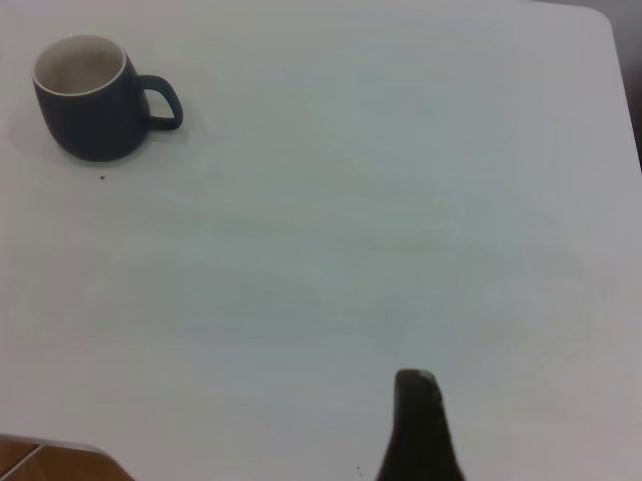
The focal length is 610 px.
Given the point at 79,61 and the point at 300,466, return the one farther from the camera. Tell me briefly.

The point at 79,61 sits farther back.

Which is farther from the spot the photo was taken from, the point at 76,422 or the point at 623,146? Tell me briefly.

The point at 623,146 is further.

Determine the distance from the point at 76,422 to the point at 300,466. Roughly is fine. Tell me briefly.

My estimate is 170 mm.

How far is the point at 278,427 from where the picture was taken? Roughly is fine. Tell me briefly.

Estimated at 459 mm.

Is the point at 305,22 nearer than 400 mm to the camera or not?

Nope

